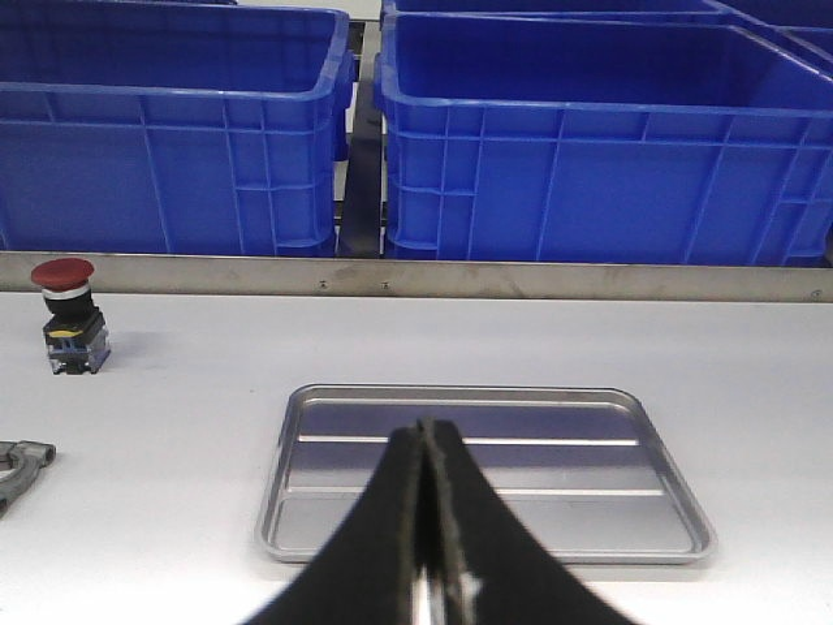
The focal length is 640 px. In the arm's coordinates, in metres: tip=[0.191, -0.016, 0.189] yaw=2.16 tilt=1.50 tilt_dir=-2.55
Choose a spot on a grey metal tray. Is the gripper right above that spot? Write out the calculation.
Grey metal tray: pixel (577, 458)
Spot straight below the gripper: below the picture
Offset right in the picture ≈ 0.096 m
Offset up in the picture ≈ 0.230 m
Picture right, in the arm's axes = (cos(yaw), sin(yaw)) = (cos(2.16), sin(2.16)) = (-0.556, 0.831)
Picture up, in the arm's axes = (-sin(yaw), cos(yaw)) = (-0.831, -0.556)
Move = offset right · picture right + offset up · picture up = 0.096 · (-0.556, 0.831) + 0.230 · (-0.831, -0.556) = (-0.245, -0.048) m
New position = tip + move = (0.191, -0.016) + (-0.245, -0.048) = (-0.054, -0.064) m
Length of the move = √((-0.245)² + (-0.048)²) = 0.250 m
Lined up (within 0.02 m)? 0.250 ≥ 0.02, so no
